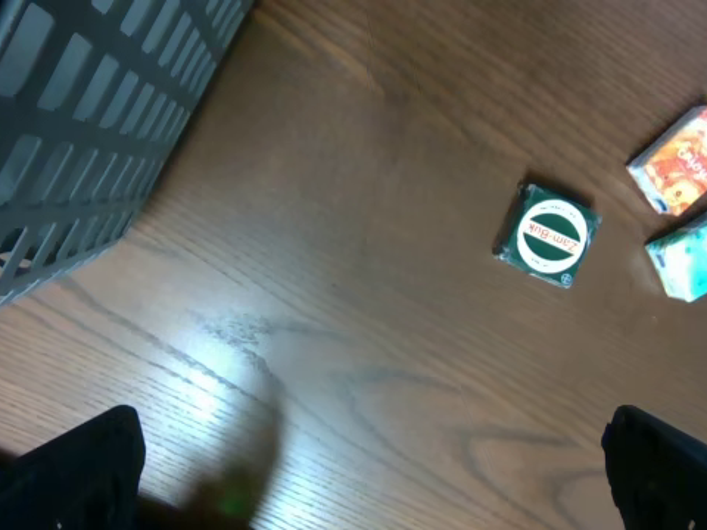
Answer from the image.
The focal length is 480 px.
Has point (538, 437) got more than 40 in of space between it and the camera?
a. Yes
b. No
b
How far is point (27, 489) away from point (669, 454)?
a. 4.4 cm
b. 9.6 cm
b
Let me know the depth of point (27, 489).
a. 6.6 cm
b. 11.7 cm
a
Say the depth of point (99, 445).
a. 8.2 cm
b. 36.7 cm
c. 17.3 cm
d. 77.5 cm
a
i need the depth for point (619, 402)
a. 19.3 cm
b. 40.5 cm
b
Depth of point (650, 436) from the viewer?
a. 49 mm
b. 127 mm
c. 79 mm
c
